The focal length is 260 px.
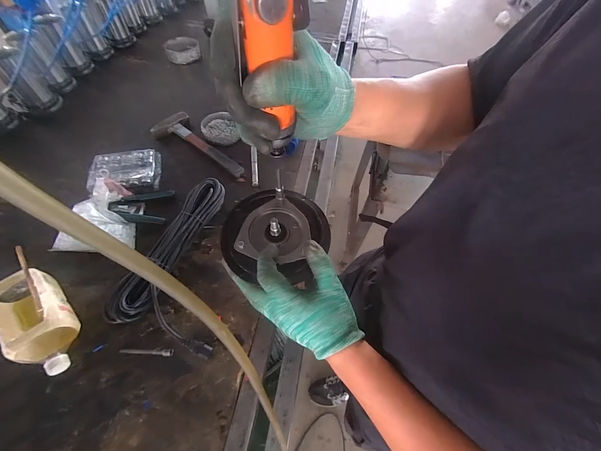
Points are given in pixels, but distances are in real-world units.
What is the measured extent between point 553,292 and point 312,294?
0.21 m

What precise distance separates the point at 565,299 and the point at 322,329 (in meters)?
0.21

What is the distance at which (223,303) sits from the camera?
56.0 centimetres

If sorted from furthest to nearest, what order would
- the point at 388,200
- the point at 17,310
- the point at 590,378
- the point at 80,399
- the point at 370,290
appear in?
the point at 388,200 → the point at 17,310 → the point at 80,399 → the point at 370,290 → the point at 590,378

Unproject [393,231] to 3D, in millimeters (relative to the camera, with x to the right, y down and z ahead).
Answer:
(130, 8, 367)

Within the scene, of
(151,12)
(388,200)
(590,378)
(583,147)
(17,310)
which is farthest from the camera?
(151,12)

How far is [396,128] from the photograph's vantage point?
0.30 metres

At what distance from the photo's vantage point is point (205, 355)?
0.49 metres

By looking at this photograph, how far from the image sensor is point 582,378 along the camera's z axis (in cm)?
12.6

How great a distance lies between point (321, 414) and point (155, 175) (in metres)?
1.15

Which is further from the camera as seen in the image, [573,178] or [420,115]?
[420,115]

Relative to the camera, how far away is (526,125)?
17.7 cm

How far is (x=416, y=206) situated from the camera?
304 millimetres

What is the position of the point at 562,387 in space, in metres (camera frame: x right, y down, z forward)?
(0.132, 0.082, 0.132)

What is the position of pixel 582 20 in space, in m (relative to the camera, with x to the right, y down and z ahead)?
(0.177, -0.128, 0.165)

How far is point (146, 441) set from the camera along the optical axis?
1.416 ft

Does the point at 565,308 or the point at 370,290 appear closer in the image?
the point at 565,308

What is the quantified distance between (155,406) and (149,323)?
15.0cm

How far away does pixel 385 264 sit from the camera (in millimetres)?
365

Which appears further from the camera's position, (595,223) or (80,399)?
(80,399)

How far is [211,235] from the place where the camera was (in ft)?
2.13

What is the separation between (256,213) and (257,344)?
0.981 ft

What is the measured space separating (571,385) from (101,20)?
5.338ft
